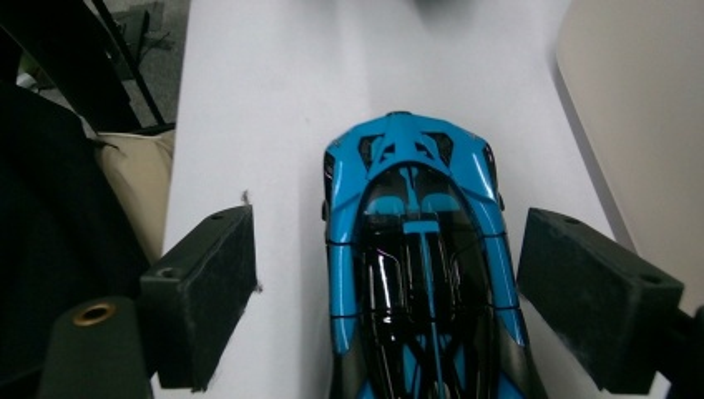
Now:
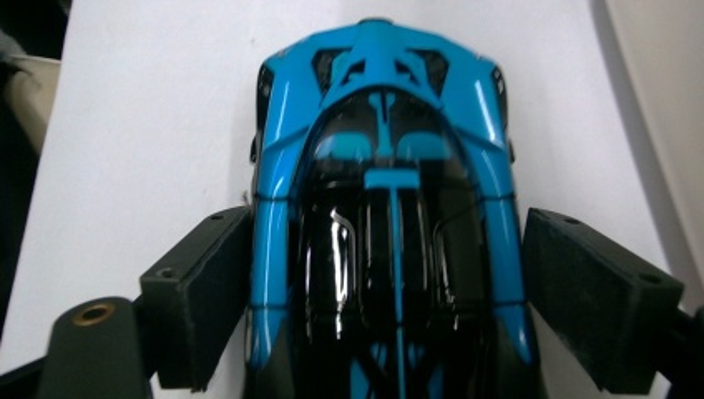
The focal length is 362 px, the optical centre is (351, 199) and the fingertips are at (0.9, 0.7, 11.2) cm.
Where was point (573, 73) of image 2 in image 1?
[544, 128]
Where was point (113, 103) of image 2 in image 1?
[213, 170]
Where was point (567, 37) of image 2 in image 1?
[537, 102]
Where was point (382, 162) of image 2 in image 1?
[413, 215]
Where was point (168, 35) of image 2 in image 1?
[247, 120]
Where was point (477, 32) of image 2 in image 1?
[470, 104]
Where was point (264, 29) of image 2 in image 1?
[316, 111]
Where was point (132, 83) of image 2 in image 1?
[225, 155]
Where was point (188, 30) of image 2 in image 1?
[261, 115]
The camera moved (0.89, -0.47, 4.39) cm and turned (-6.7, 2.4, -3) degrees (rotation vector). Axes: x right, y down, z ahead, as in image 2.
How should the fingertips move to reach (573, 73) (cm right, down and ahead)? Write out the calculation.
In image 1: (544, 128)
Lens distortion: small
Without the rotation = (544, 128) rotated by (6.7, -2.4, 3) degrees = (535, 95)
Disparity in x = 535 - 573 = -38 px
Pixels from centre = 535 - 351 = 184 px
Depth = (focal length * move right - pixels from centre * move ahead) / disparity = (362 * 0.89 - 184 * 4.39) / (-38) = (322.18 - 807.76) / (-38) = -485.58 / (-38) = 12.8 cm
Right of the camera = (x - centre x) * depth / focal length = (573 - 351) * 12.8 / 362 = 7.8 cm
Down from the camera = (y - centre y) * depth / focal length = (73 - 199) * 12.8 / 362 = -4.5 cm
Offset = (right, down, depth) - fingertips = (7.8, -4.5, 12.8) - (0.9, 0.7, 11.2) = (6.9, -5.2, 1.6) cm
Between the fingers? no
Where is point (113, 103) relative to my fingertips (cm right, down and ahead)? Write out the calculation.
In image 1: (213, 170)
Lens distortion: small
Without the rotation = (213, 170) rotated by (6.7, -2.4, 3) degrees = (196, 118)
Disparity in x = 196 - 113 = 83 px
Pixels from centre = 196 - 351 = -155 px
Depth = (focal length * move right - pixels from centre * move ahead) / disparity = (362 * 0.89 - (-155) * 4.39) / 83 = (322.18 - (-680.45)) / 83 = 1002.63 / 83 = 12.1 cm
Right of the camera = (x - centre x) * depth / focal length = (113 - 351) * 12.1 / 362 = -8.0 cm
Down from the camera = (y - centre y) * depth / focal length = (103 - 199) * 12.1 / 362 = -3.2 cm
Offset = (right, down, depth) - fingertips = (-8.0, -3.2, 12.1) - (0.9, 0.7, 11.2) = (-8.9, -3.9, 0.9) cm
Between the fingers? no
